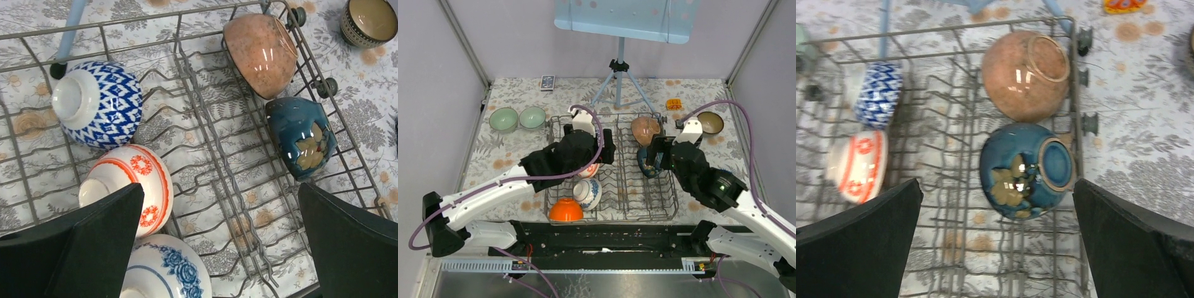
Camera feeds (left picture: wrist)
Q: please estimate depth for the blue-diamond bowl @ <97, 103>
Use cm. No need to be exact. Write numbers in words.
A: thirty centimetres
Q: Which is at less depth: the spot at <16, 161> or the red-and-white bowl @ <153, 186>?
A: the red-and-white bowl @ <153, 186>
Q: Can you see whether the spot at <19, 238> or the spot at <303, 102> is farther from the camera?
A: the spot at <303, 102>
Q: Camera distance of the spot at <302, 269>? Use cm. No need to be exact. Write numbers in words.
A: thirty-nine centimetres
Q: Could you tell me how far apart the blue-diamond bowl @ <97, 103> and the red-and-white bowl @ <153, 186> really are? Use cm. No need to be exact. Write numbers in words.
A: eleven centimetres
Q: I'm trying to tell which is farther from the camera, the spot at <171, 92> or the spot at <391, 269>.
A: the spot at <171, 92>
Q: Give me the range from the camera to the spot at <188, 202>. Use cm. No need to be exact. Write numbers in words.
A: thirty-nine centimetres
Q: Distance, the spot at <188, 202> to the spot at <19, 238>? Use cm. No need to be exact. Write numbers in words.
A: thirty-two centimetres
